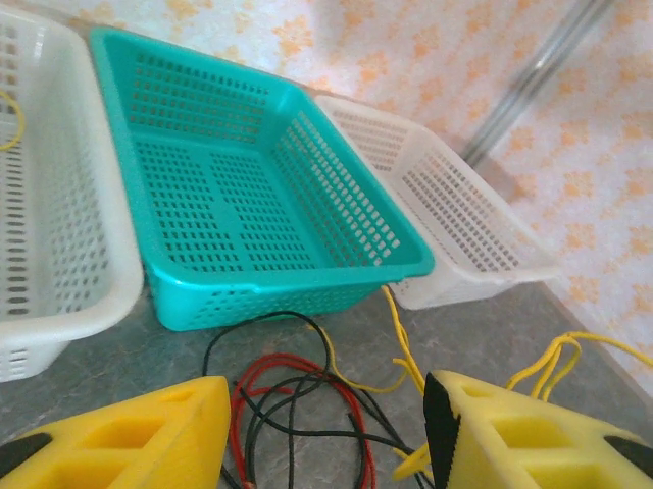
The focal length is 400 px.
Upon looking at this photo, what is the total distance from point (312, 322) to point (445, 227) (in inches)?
14.15

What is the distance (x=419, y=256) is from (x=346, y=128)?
0.312 metres

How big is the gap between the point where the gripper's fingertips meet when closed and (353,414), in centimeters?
27.1

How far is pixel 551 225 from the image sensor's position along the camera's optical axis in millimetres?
749

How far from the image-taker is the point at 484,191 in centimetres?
61.9

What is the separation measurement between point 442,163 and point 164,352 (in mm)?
537

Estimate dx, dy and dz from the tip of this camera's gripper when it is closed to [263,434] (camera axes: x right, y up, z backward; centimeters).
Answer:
(-4.4, -10.5, -20.0)

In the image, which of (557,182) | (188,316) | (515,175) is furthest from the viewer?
(515,175)

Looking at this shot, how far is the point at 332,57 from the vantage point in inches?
22.18

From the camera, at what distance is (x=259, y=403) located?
0.300 metres

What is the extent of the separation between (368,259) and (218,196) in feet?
0.616

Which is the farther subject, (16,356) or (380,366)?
(380,366)

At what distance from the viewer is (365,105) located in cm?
65.4

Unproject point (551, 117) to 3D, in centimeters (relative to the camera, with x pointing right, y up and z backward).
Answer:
(43.1, 24.0, -74.6)

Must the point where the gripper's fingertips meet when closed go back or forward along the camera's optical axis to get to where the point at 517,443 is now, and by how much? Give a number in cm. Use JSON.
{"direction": "back", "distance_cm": 2.2}

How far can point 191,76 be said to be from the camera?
47.4cm

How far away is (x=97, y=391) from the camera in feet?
0.862

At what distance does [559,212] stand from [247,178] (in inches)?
22.84

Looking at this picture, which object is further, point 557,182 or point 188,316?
point 557,182

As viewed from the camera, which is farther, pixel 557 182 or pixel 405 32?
pixel 557 182

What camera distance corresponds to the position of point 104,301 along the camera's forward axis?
196mm

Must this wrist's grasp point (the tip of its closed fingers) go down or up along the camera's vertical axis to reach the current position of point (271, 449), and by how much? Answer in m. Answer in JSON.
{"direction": "down", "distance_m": 0.113}

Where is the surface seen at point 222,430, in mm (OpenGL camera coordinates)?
(-22, -41, -89)

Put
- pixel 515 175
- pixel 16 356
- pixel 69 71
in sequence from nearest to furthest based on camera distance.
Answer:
pixel 16 356, pixel 69 71, pixel 515 175

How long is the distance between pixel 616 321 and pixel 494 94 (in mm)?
462

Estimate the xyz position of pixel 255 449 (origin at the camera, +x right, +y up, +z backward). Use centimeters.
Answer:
(-4.7, -14.5, -28.4)

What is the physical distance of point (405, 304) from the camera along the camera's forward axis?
1.544 ft
